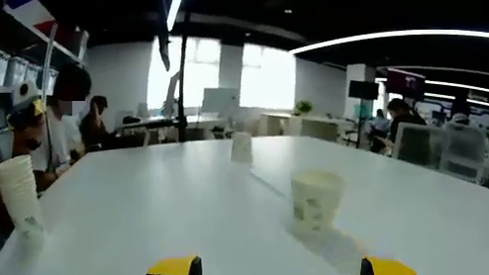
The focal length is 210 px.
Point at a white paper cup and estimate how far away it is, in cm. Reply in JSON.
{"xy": [317, 189], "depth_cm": 23.4}
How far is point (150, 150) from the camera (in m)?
0.760
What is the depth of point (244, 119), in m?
5.487
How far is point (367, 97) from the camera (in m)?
3.488
